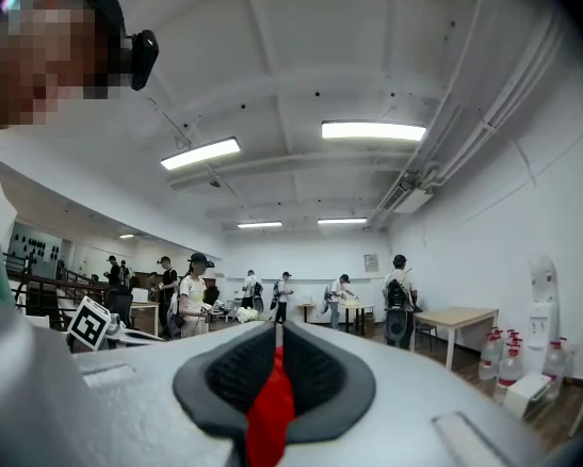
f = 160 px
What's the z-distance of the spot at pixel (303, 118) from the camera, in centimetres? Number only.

231

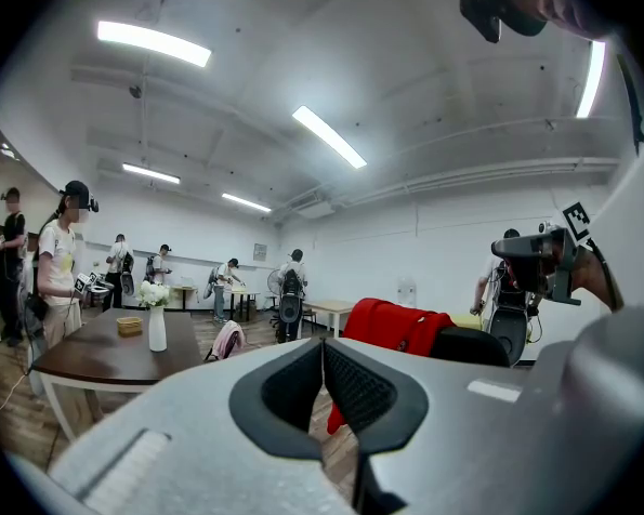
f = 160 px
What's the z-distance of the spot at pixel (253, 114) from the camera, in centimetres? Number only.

205

